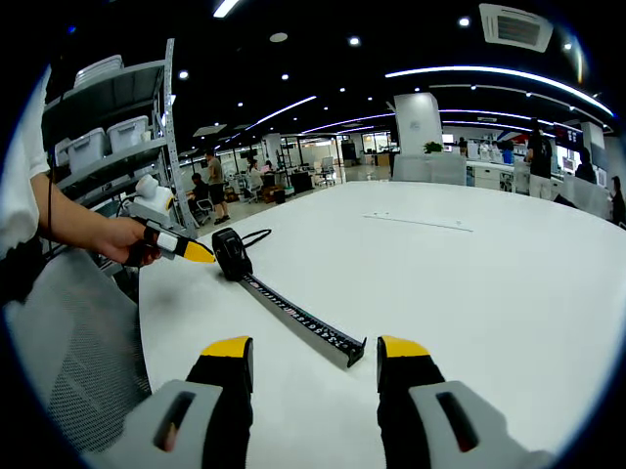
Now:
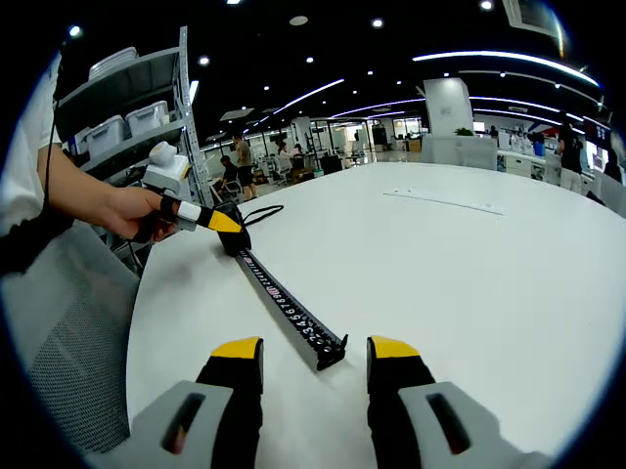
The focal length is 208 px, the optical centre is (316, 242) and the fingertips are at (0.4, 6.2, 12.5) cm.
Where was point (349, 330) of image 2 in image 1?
[365, 334]
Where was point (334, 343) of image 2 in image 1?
[356, 345]
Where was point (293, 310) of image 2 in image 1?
[314, 325]
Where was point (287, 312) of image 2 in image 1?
[309, 327]
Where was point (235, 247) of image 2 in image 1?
[237, 273]
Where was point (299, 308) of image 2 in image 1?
[319, 323]
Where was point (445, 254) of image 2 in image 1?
[425, 270]
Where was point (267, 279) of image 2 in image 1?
[281, 302]
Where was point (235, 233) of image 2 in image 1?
[236, 259]
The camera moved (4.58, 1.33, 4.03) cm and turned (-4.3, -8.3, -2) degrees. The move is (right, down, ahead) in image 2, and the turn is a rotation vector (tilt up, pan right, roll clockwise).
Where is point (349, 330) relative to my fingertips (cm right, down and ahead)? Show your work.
Same point in image 1: (365, 334)
Lens distortion: small
Corrected for the turn = (365, 334) rotated by (4.3, 8.3, 2) degrees = (393, 322)
Parallax in x = 393 - 349 = 44 px
Pixels from centre = 393 - 316 = 77 px
Depth = (focal length * move right - pixels from centre * move ahead) / parallax = (208 * 4.58 - 77 * 4.03) / 44 = (952.64 - 310.31) / 44 = 642.33 / 44 = 14.6 cm
Right of the camera: about 2.5 cm
Down from the camera: about 6.7 cm
From the fingertips = (right, down, depth) - fingertips = (2.5, 6.7, 14.6) - (0.4, 6.2, 12.5) = (2.1, 0.5, 2.1) cm
Is that point where the fingertips would close? no
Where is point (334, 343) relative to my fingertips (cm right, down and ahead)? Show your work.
Same point in image 1: (356, 345)
Lens distortion: small
Corrected for the turn = (356, 345) rotated by (4.3, 8.3, 2) degrees = (383, 331)
Parallax in x = 383 - 334 = 49 px
Pixels from centre = 383 - 316 = 67 px
Depth = (focal length * move right - pixels from centre * move ahead) / parallax = (208 * 4.58 - 67 * 4.03) / 49 = (952.64 - 270.01) / 49 = 682.63 / 49 = 13.9 cm
Right of the camera: about 1.4 cm
Down from the camera: about 7.4 cm
From the fingertips = (right, down, depth) - fingertips = (1.4, 7.4, 13.9) - (0.4, 6.2, 12.5) = (1.0, 1.2, 1.4) cm
Is that point where the fingertips would close? maybe
